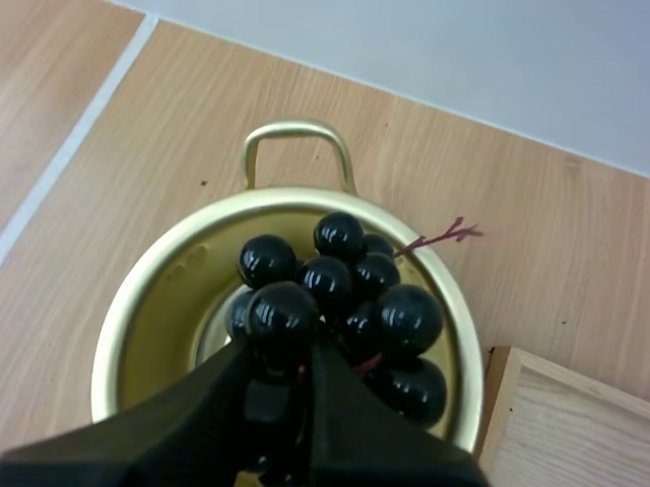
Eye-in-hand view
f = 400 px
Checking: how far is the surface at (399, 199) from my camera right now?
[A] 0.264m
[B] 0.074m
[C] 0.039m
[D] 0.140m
[A] 0.264m
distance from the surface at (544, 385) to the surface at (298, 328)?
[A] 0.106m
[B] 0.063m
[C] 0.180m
[C] 0.180m
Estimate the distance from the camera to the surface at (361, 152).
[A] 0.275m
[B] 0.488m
[A] 0.275m
